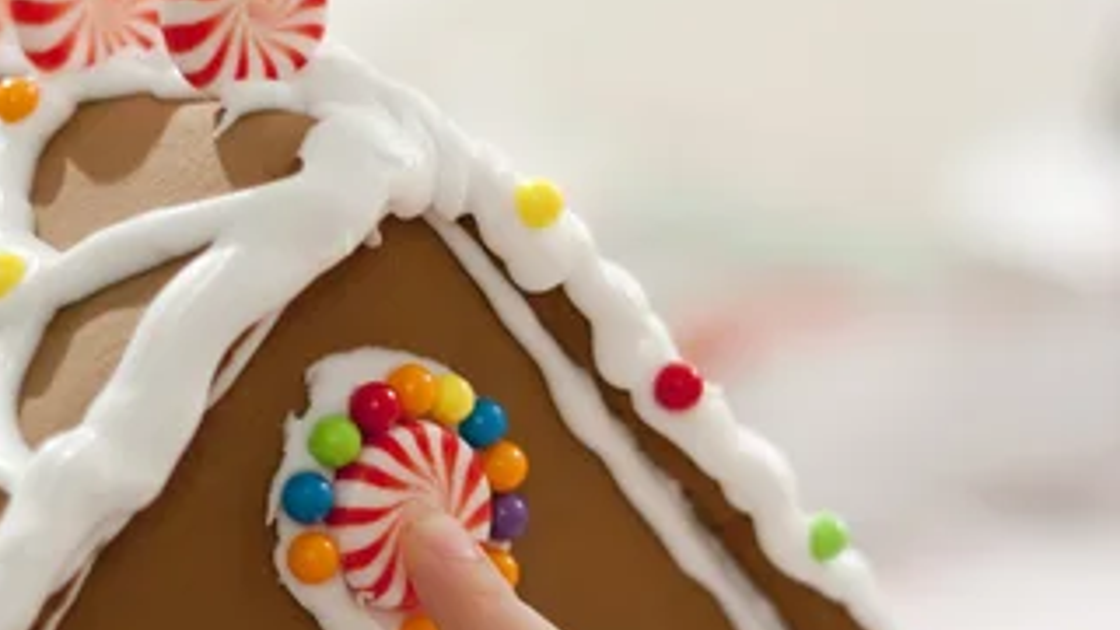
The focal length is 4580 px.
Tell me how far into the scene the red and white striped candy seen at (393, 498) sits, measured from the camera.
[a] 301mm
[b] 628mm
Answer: b
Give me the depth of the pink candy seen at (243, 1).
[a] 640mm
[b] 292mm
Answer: a
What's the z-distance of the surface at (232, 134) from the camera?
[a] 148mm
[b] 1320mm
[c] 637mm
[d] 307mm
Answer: c
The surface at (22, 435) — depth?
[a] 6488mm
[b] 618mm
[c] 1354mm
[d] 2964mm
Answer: b
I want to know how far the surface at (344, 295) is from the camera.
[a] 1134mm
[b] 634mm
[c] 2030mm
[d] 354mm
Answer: b
